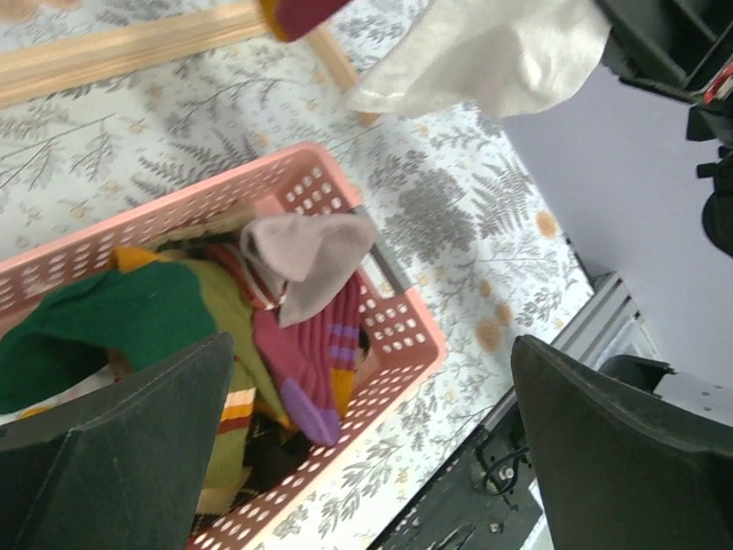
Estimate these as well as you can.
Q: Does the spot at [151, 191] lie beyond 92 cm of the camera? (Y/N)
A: N
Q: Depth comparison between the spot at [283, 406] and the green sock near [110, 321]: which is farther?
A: It's the spot at [283, 406].
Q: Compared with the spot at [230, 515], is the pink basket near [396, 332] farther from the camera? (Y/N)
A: Y
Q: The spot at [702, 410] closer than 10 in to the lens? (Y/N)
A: N
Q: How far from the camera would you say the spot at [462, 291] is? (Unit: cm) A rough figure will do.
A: Approximately 56 cm.
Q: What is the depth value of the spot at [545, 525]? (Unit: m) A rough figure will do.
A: That's 0.52 m.
